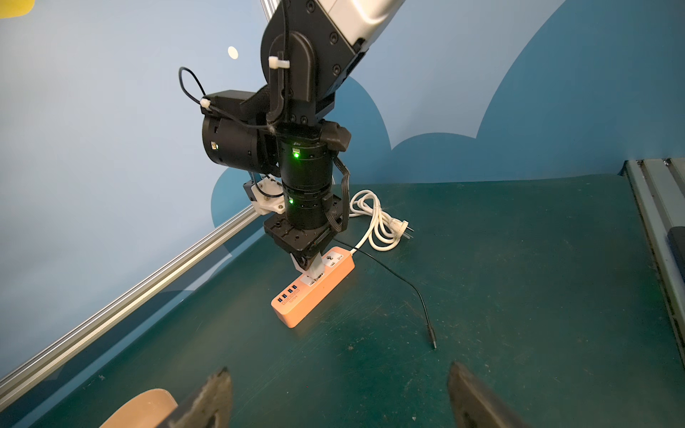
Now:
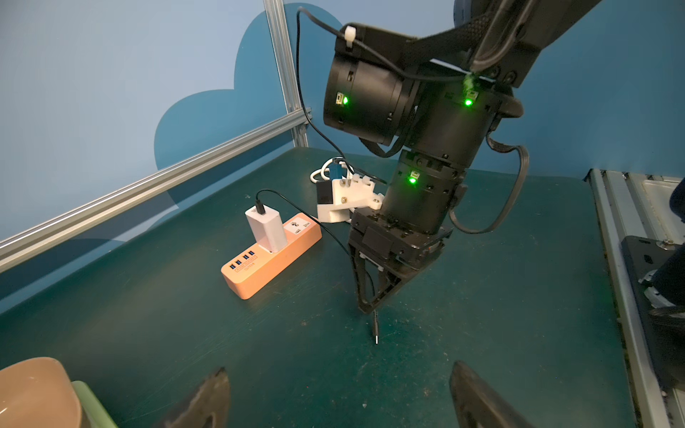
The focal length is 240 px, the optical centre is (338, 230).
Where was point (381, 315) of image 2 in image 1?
[421, 334]
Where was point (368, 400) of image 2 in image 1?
[416, 413]
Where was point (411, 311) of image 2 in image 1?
[449, 328]
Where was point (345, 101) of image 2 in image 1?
moved
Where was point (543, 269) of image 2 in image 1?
[581, 273]
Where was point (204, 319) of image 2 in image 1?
[265, 351]
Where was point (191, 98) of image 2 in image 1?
hidden
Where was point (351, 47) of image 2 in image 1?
moved
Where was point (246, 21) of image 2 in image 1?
hidden
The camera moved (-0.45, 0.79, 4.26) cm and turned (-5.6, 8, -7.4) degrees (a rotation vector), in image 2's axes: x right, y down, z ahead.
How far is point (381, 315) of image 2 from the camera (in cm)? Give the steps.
In image 1: (421, 334)
Lens distortion: small, but non-square pixels can throw off triangulation
Depth by eye ≈ 27.3 cm
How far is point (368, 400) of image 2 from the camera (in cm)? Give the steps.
In image 1: (416, 413)
Lens distortion: small, but non-square pixels can throw off triangulation
Depth by eye ≈ 21.5 cm
